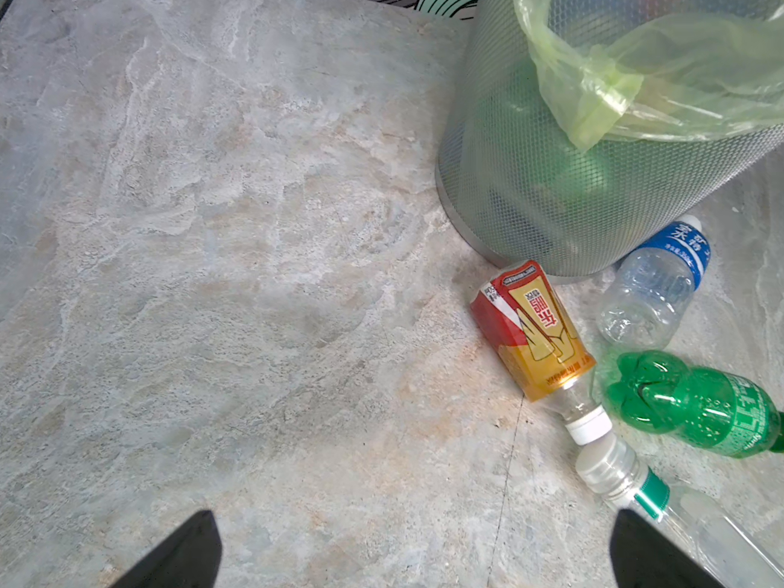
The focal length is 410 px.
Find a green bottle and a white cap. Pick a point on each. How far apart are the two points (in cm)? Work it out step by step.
Green bottle: pixel (715, 409), depth ≈ 30.2 cm
White cap: pixel (590, 427), depth ≈ 29.4 cm
Difference in the image plane ≈ 9.7 cm
Depth difference = 30.2 - 29.4 = 0.8 cm
Distance = √(difference in the image plane² + depth difference²) = √(9.7² + 0.8²) = 9.7 cm
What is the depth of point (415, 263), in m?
0.367
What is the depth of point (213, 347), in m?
0.300
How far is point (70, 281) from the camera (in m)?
0.297
